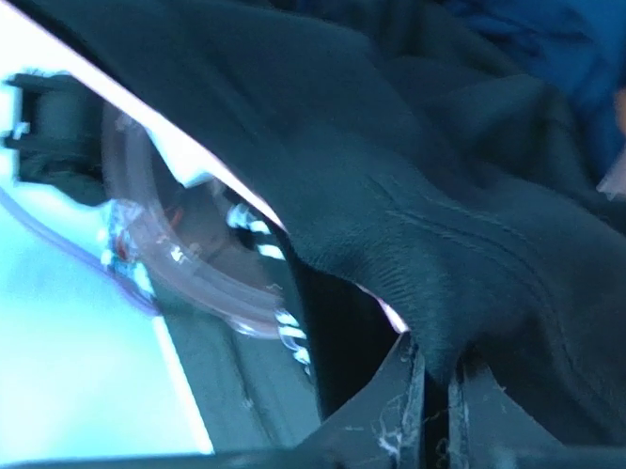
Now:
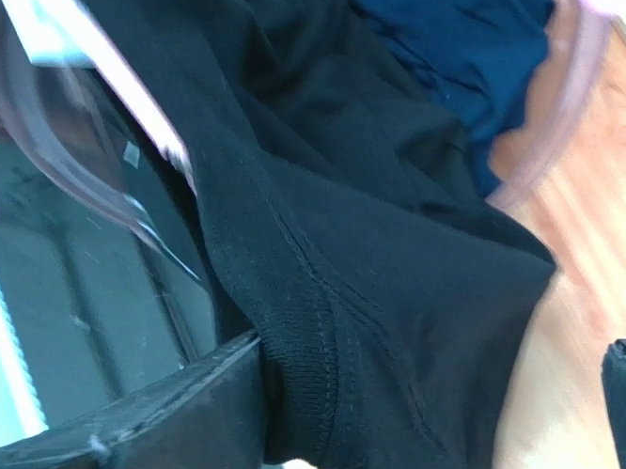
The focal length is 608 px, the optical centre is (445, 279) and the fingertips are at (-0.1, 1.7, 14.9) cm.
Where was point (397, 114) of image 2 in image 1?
[469, 104]
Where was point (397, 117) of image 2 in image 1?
[469, 108]
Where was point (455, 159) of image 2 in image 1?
[556, 138]
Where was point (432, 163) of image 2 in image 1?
[526, 152]
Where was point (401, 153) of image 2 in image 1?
[467, 158]
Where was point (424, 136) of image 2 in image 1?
[502, 123]
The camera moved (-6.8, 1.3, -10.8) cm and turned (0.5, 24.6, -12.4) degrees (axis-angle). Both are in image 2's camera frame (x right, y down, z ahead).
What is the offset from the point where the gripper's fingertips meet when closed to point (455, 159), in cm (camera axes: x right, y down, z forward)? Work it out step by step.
Match in image 1: (556, 138)
Lens distortion: small
With the camera's turn undone = (556, 138) rotated by (-0.5, -24.6, 12.4) degrees = (321, 142)
Disparity in x = 321 − 455 = -134 px
Pixels from centre = 321 − 445 = -124 px
Depth = (focal length × move right − pixels from centre × move ahead) / disparity = (608 × (-6.8) − (-124) × (-10.8)) / (-134) = (-4134.4 − 1339.2) / (-134) = -5473.6 / (-134) = 40.8 cm
Right of the camera = (x − centre x) × depth / focal length = (455 − 445) × 40.8 / 608 = 0.7 cm
Down from the camera = (y − centre y) × depth / focal length = (159 − 279) × 40.8 / 608 = -8.1 cm
Offset = (right, down, depth) − fingertips = (0.7, -8.1, 40.8) − (-0.1, 1.7, 14.9) = (0.8, -9.8, 25.9) cm
Between the fingers? no
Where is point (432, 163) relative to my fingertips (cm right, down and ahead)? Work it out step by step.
Match in image 1: (526, 152)
Lens distortion: small
With the camera's turn undone = (526, 152) rotated by (-0.5, -24.6, 12.4) degrees = (288, 146)
Disparity in x = 288 − 432 = -144 px
Pixels from centre = 288 − 445 = -157 px
Depth = (focal length × move right − pixels from centre × move ahead) / disparity = (608 × (-6.8) − (-157) × (-10.8)) / (-144) = (-4134.4 − 1695.6) / (-144) = -5830 / (-144) = 40.5 cm
Right of the camera = (x − centre x) × depth / focal length = (432 − 445) × 40.5 / 608 = -0.9 cm
Down from the camera = (y − centre y) × depth / focal length = (163 − 279) × 40.5 / 608 = -7.7 cm
Offset = (right, down, depth) − fingertips = (-0.9, -7.7, 40.5) − (-0.1, 1.7, 14.9) = (-0.8, -9.4, 25.6) cm
Between the fingers? no
